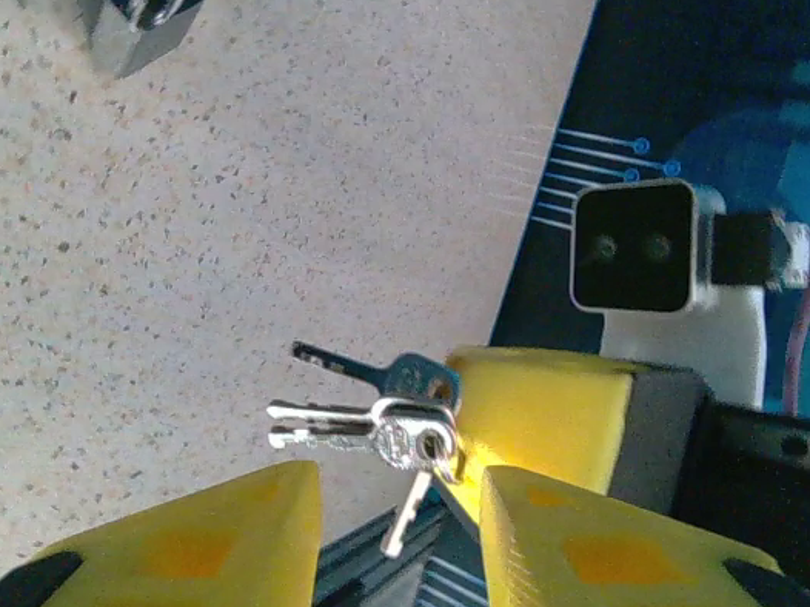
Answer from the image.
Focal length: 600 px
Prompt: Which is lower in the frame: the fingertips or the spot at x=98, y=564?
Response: the spot at x=98, y=564

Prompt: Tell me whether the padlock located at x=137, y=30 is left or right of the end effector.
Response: left

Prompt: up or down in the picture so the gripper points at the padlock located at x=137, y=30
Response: up

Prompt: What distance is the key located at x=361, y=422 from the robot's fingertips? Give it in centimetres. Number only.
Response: 2.7

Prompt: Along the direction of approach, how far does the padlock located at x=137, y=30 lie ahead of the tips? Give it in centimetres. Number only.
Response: 11.1

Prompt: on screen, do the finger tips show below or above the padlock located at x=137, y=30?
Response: below

